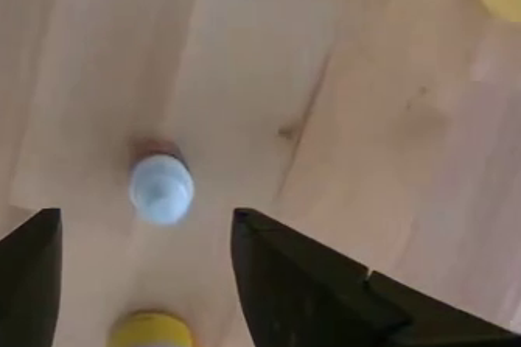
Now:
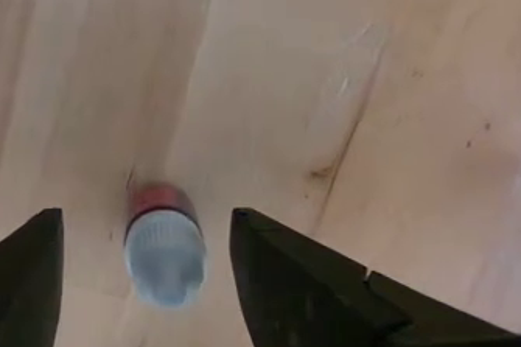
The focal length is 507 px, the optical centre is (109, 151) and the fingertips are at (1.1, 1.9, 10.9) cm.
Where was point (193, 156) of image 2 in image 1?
[186, 116]
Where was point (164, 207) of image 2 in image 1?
[161, 153]
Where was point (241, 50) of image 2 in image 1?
[225, 29]
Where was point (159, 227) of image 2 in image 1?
[157, 168]
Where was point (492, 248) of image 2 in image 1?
[428, 194]
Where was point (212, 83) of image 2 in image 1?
[202, 57]
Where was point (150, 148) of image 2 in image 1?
[150, 111]
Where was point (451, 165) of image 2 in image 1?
[394, 125]
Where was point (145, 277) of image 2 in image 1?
[145, 202]
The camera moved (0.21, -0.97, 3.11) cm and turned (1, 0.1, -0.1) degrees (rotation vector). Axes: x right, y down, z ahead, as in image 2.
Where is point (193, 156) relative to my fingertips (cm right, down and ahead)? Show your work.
Match in image 1: (186, 116)
Lens distortion: small
Without the rotation = (186, 116) rotated by (-1, -0.1, 0.1) degrees = (185, 125)
Shift in y = 125 - 156 = -31 px
Pixels from centre = 125 - 151 = -26 px
Depth = (focal length · move down - pixels from centre · move ahead) / shift = (507 · (-0.97) - (-26) · 3.11) / (-31) = (-491.79 - (-80.86)) / (-31) = -410.93 / (-31) = 13.3 cm
Right of the camera = (x - centre x) · depth / focal length = (193 - 109) · 13.3 / 507 = 2.2 cm
Down from the camera = (y - centre y) · depth / focal length = (156 - 151) · 13.3 / 507 = 0.1 cm
From the fingertips = (right, down, depth) - fingertips = (2.2, 0.1, 13.3) - (1.1, 1.9, 10.9) = (1.1, -1.8, 2.4) cm
Would closing now pinch that exact spot? no
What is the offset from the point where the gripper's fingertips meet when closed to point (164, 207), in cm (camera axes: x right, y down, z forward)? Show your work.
Match in image 1: (161, 153)
Lens distortion: small
Without the rotation = (161, 153) rotated by (-1, -0.1, 0.1) degrees = (160, 162)
Shift in y = 162 - 207 = -45 px
Pixels from centre = 162 - 151 = 11 px
Depth = (focal length · move down - pixels from centre · move ahead) / shift = (507 · (-0.97) - 11 · 3.11) / (-45) = (-491.79 - 34.21) / (-45) = -526 / (-45) = 11.7 cm
Right of the camera = (x - centre x) · depth / focal length = (164 - 109) · 11.7 / 507 = 1.3 cm
Down from the camera = (y - centre y) · depth / focal length = (207 - 151) · 11.7 / 507 = 1.3 cm
From the fingertips = (right, down, depth) - fingertips = (1.3, 1.3, 11.7) - (1.1, 1.9, 10.9) = (0.2, -0.6, 0.8) cm
Would closing now pinch that exact spot? maybe
